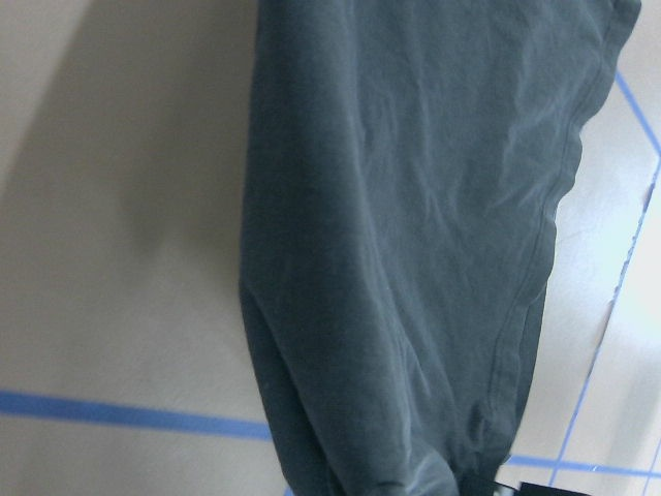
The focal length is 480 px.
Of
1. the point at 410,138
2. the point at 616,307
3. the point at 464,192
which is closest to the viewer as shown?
the point at 410,138

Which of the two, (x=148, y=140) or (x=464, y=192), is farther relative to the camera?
(x=464, y=192)

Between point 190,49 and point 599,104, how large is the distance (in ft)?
1.254

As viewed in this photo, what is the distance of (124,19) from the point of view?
0.194 m

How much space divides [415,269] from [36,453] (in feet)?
0.749

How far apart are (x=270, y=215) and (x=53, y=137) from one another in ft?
0.297

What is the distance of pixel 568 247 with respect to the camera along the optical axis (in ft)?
1.526

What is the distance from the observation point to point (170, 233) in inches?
8.69

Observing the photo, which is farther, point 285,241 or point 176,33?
point 176,33

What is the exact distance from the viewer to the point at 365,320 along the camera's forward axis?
177mm

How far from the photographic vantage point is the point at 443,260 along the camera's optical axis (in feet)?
1.116

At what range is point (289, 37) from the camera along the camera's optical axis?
0.179m

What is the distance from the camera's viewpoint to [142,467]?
233 mm

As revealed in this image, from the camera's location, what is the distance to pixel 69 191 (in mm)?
193

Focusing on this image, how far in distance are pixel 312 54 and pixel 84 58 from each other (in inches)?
3.55

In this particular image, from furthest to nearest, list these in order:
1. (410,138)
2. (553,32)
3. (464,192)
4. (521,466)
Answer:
(521,466)
(553,32)
(464,192)
(410,138)

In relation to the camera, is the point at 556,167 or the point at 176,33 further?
the point at 556,167

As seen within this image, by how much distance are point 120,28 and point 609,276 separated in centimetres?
53.9

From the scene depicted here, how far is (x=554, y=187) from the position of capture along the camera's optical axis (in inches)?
16.02

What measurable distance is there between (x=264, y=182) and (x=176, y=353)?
0.105m

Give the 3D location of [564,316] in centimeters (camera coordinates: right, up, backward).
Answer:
(23.6, -6.7, -48.6)

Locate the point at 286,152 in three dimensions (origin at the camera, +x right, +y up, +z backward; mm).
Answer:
(-16, 36, -177)

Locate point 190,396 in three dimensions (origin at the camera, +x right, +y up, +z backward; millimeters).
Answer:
(-71, -73, -241)
